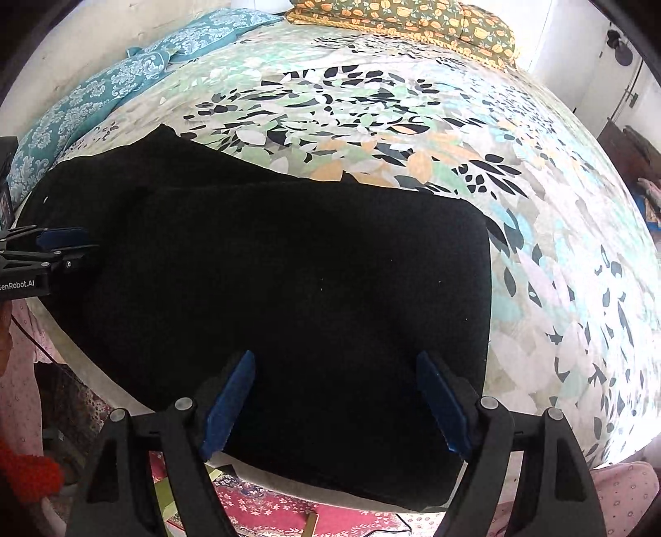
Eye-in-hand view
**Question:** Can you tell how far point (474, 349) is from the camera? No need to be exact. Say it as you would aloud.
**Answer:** Twelve centimetres

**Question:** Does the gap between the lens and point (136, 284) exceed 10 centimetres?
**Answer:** Yep

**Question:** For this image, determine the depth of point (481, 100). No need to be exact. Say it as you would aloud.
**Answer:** Thirty-four centimetres

